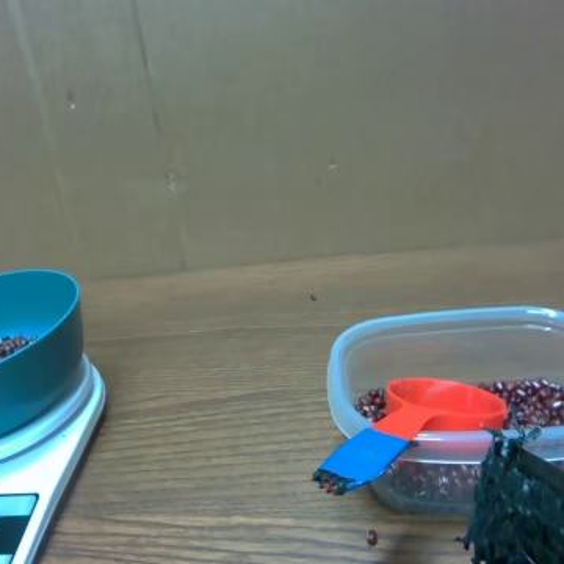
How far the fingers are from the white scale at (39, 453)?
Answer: Around 30.0 centimetres
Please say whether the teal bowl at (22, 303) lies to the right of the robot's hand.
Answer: No
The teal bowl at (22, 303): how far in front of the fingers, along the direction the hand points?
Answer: Around 32.3 centimetres
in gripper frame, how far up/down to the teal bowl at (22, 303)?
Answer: 13.2 centimetres down
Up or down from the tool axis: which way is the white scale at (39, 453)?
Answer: Down
